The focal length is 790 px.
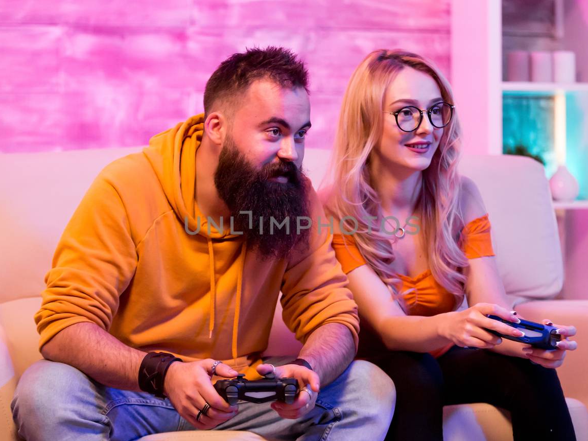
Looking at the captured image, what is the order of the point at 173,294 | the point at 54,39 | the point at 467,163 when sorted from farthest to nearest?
the point at 54,39 → the point at 467,163 → the point at 173,294

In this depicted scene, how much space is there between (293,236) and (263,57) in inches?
14.6

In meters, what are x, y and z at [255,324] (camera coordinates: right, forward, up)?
(-0.08, 1.72, -0.23)

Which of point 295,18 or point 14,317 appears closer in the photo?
point 14,317

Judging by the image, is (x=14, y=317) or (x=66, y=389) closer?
(x=66, y=389)

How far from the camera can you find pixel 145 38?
284 centimetres

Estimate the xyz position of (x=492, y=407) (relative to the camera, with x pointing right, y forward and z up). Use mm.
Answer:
(424, 1688, -399)

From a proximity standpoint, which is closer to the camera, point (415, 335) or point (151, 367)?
point (151, 367)

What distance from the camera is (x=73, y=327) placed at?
1434 mm

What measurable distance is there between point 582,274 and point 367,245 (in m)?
1.55

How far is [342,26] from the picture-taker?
118 inches

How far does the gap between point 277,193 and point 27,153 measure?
831mm

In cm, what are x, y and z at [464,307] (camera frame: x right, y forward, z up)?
(44, 205, -23)

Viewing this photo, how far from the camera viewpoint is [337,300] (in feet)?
5.51

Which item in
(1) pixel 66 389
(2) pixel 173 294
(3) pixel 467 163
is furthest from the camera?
(3) pixel 467 163

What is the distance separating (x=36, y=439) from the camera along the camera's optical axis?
1.35 meters

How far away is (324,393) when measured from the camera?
1.52m

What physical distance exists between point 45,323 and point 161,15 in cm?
166

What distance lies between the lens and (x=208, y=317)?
64.7 inches

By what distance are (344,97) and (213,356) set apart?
713mm

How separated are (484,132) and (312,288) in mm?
1405

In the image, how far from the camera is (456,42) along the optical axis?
304cm

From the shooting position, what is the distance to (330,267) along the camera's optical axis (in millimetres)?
1728
